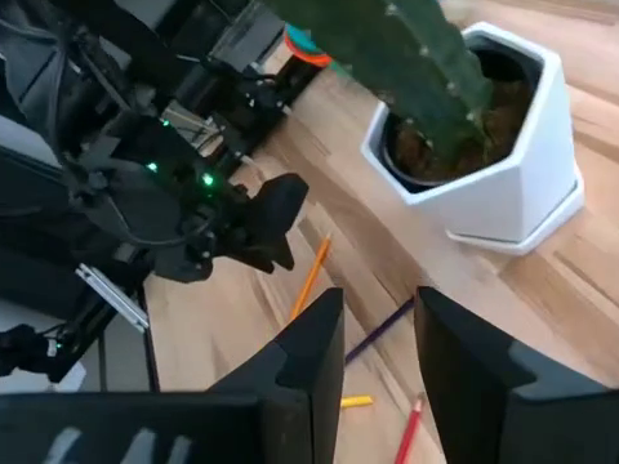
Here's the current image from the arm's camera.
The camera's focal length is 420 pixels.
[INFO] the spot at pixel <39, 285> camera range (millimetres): 2823
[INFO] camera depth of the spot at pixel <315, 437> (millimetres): 60
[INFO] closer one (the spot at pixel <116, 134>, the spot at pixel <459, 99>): spot at pixel <459, 99>
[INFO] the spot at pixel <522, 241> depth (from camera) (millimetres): 328
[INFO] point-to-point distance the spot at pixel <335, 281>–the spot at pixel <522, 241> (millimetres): 212
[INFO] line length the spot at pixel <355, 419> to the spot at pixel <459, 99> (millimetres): 298
